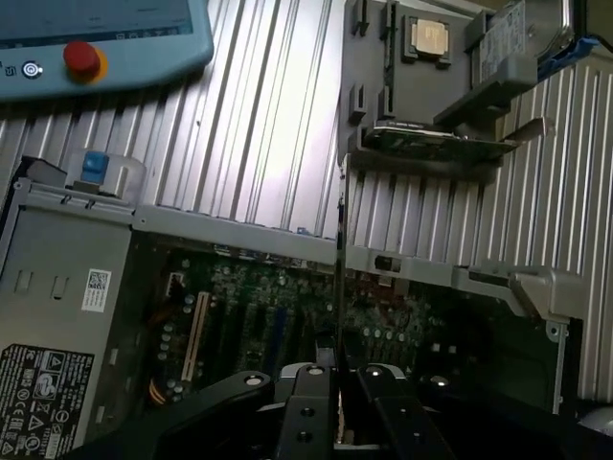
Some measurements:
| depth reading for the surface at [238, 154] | 0.42 m |
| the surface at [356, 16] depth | 0.44 m |
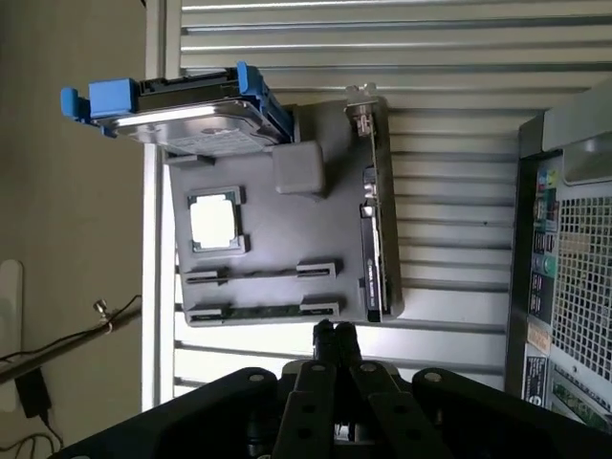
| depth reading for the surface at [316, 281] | 0.36 m |
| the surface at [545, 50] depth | 0.32 m |
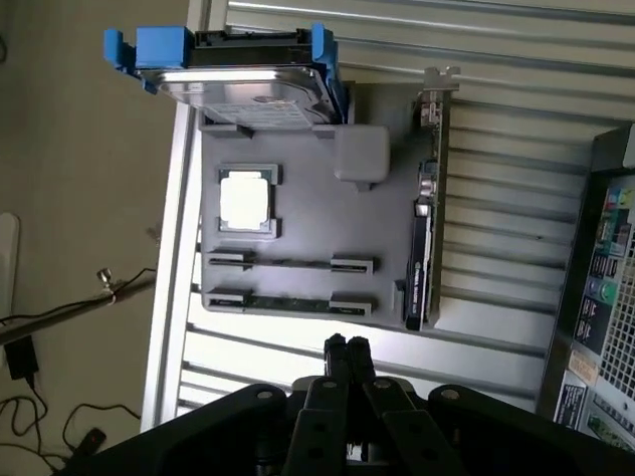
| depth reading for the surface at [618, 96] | 0.31 m |
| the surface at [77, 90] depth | 1.27 m |
